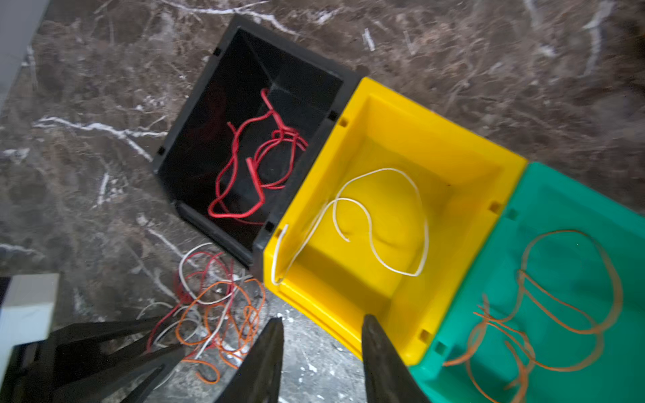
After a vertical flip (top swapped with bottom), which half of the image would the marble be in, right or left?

Right

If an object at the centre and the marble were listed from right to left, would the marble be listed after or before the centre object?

Before

